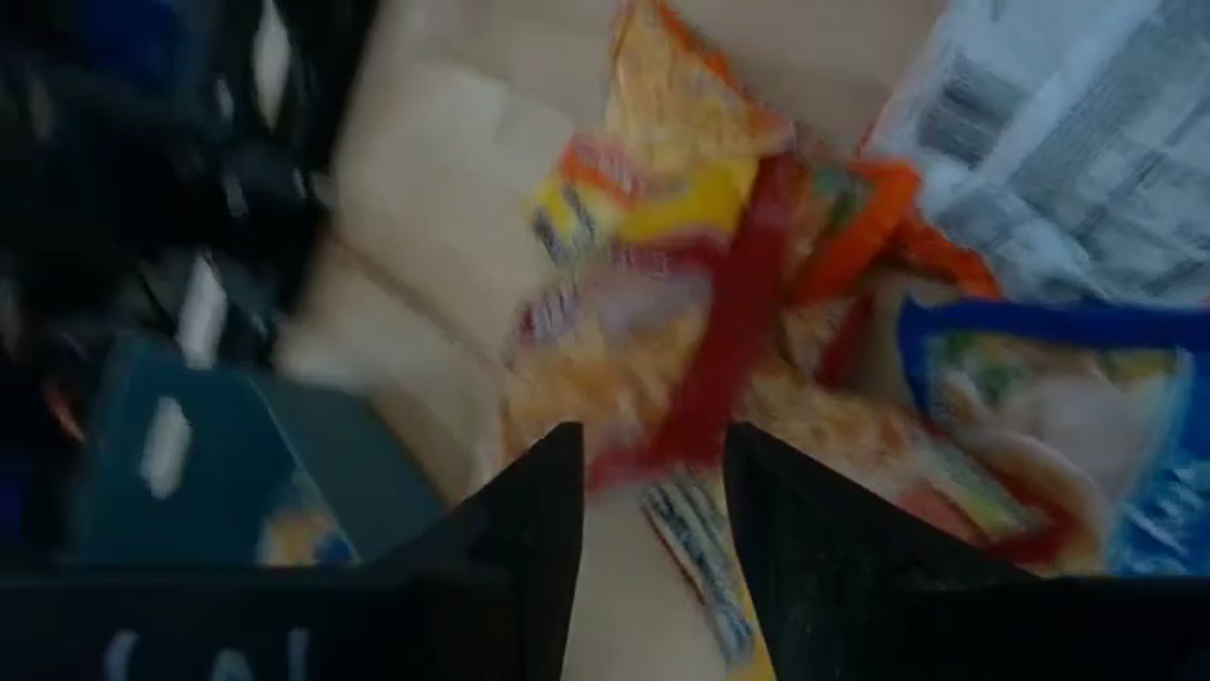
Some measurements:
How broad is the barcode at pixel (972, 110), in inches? 0.8 inches
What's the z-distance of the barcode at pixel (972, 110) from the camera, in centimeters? 16.7 centimeters
